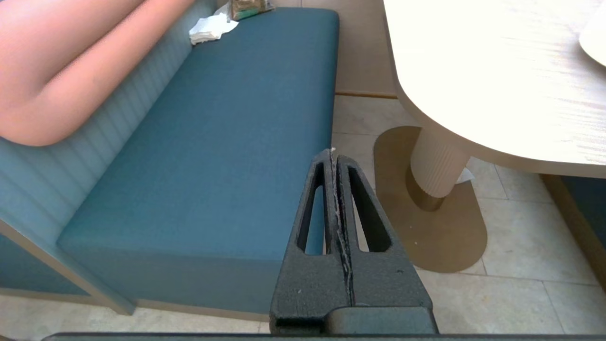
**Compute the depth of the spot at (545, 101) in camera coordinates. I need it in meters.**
It's about 0.406 m away.

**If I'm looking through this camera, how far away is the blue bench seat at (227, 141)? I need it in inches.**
It's roughly 29.6 in from the lens.

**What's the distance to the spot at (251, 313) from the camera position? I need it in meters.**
0.815 m, roughly.

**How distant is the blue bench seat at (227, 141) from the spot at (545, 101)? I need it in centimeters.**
About 61.0 cm, straight-line.

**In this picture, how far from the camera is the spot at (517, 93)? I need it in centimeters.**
Close to 41.5 cm.

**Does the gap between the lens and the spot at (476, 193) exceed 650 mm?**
Yes.

